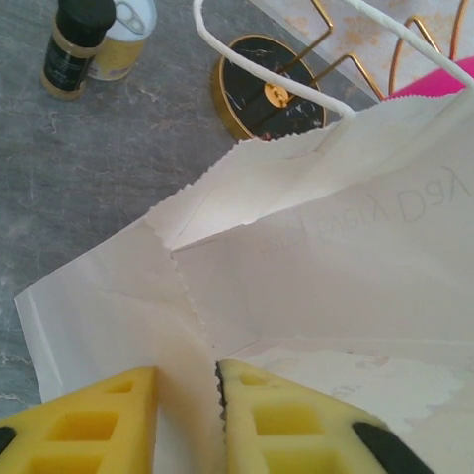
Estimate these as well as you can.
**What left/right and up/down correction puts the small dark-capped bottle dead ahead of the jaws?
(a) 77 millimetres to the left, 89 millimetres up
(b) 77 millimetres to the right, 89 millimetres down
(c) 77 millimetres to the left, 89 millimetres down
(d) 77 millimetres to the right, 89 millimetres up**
(a)

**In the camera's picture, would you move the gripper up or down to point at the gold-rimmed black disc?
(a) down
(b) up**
(b)

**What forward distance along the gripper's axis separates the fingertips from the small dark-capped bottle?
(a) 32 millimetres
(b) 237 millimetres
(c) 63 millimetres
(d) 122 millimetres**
(b)

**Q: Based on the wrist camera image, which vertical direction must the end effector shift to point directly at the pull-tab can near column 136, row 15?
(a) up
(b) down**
(a)

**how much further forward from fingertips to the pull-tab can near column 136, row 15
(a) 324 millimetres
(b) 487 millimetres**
(a)

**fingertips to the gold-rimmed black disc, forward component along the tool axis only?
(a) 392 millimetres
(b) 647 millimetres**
(a)

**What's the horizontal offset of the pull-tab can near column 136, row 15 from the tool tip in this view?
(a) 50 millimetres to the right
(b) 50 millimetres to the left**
(b)

